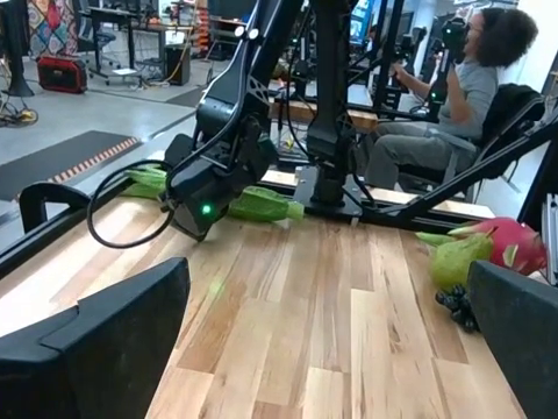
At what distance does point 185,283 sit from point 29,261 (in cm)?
47.6

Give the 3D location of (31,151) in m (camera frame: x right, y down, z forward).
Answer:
(-1.893, -0.442, 2.995)

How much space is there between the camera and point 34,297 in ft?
1.411

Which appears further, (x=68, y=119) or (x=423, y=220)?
(x=68, y=119)

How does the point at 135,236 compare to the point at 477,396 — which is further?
the point at 135,236

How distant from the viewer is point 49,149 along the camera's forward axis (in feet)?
10.024

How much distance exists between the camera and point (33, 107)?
4021mm

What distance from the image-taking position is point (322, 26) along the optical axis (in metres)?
0.473

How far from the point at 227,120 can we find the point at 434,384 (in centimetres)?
39.4

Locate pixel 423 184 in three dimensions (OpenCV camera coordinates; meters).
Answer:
(0.675, -0.117, 1.712)

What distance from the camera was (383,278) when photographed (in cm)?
52.5

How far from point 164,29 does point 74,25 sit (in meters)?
1.128

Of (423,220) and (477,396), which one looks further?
(423,220)

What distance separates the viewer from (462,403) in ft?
1.154

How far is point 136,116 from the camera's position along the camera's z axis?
13.441ft

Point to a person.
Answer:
(452, 99)

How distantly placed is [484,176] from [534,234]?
0.410 feet

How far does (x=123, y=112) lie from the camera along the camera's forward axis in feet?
13.860
